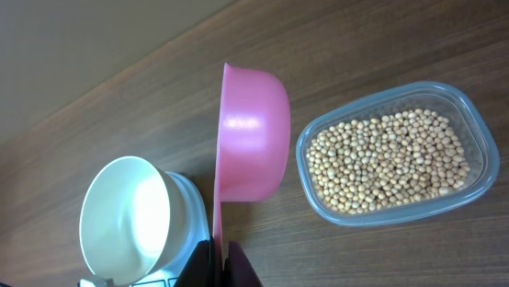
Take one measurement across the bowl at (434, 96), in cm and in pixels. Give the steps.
Real size ≈ 12.1 cm
Opposite edges: (378, 93), (414, 219)
Size in the image = sqrt((414 - 378)^2 + (219 - 93)^2) = 131 px
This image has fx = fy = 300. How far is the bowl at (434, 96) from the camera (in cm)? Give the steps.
Depth = focal length * real size / size in the image = 300 * 12.1 / 131 = 27.7 cm
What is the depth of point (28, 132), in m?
0.78
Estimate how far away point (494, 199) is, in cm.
28.5
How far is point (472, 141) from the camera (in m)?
0.26
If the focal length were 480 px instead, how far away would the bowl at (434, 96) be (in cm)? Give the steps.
Depth = focal length * real size / size in the image = 480 * 12.1 / 131 = 44.3 cm
